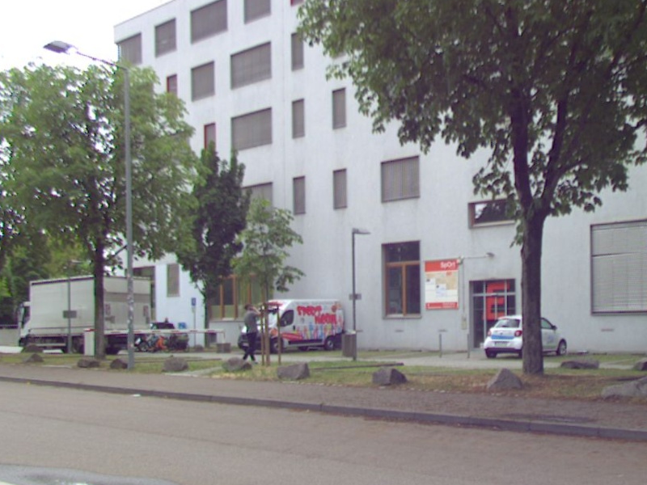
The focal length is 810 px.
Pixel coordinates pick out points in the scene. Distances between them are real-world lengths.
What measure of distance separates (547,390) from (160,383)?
9.39 meters

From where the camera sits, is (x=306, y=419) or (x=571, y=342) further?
(x=571, y=342)

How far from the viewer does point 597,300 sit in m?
30.6

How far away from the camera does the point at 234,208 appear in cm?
4076

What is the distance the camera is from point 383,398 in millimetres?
13960

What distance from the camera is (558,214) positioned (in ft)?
53.1

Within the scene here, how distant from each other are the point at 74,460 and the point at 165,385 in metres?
9.17

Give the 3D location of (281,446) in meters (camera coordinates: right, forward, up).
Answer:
(-0.52, 9.78, -2.44)

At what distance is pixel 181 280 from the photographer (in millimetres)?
49057

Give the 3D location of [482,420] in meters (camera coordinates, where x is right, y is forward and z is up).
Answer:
(2.24, 11.07, -2.44)

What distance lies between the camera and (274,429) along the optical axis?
11.4m

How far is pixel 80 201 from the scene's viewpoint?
2430 centimetres

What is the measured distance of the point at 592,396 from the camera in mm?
12706

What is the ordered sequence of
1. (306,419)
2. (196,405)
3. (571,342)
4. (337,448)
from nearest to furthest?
(337,448), (306,419), (196,405), (571,342)

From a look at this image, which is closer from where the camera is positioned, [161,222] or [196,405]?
[196,405]

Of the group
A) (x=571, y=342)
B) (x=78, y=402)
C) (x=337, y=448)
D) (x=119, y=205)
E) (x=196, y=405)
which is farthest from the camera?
(x=571, y=342)

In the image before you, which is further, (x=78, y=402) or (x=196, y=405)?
(x=78, y=402)

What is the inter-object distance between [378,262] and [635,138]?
24890mm

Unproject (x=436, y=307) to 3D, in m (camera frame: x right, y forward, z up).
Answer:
(5.07, 35.74, -2.82)

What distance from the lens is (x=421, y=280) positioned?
36.5 m

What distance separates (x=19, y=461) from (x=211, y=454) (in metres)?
2.14

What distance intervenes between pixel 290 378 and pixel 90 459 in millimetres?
8993

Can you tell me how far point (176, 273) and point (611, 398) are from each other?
3943 cm
